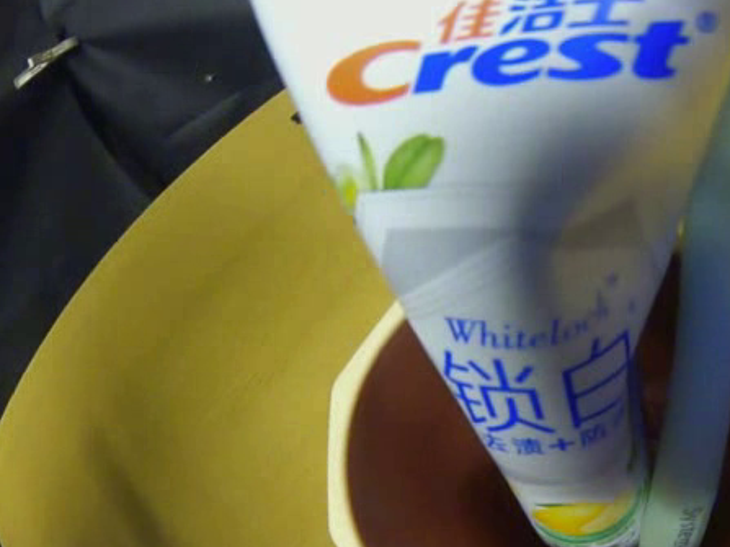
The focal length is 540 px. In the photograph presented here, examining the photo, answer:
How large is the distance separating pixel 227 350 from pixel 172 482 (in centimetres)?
10.6

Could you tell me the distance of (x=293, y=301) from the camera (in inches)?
13.01

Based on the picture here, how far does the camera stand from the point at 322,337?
299 millimetres

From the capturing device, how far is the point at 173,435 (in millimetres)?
333

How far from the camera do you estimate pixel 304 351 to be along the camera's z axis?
0.985 feet

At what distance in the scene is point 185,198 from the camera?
0.52 meters

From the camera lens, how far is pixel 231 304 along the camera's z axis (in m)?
0.37

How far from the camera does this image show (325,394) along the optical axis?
0.28m

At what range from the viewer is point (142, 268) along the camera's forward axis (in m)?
0.49

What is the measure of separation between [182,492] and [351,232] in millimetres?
217

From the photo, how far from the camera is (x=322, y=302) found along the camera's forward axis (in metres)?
0.32

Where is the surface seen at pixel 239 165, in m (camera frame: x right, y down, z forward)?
(-0.129, -0.116, 0.490)

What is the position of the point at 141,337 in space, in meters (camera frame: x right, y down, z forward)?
(-0.201, 0.050, 0.425)

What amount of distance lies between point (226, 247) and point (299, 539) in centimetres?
25.7

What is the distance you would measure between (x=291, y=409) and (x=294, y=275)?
10.1 centimetres

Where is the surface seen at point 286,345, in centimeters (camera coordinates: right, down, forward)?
(-4.8, 4.6, 31.2)
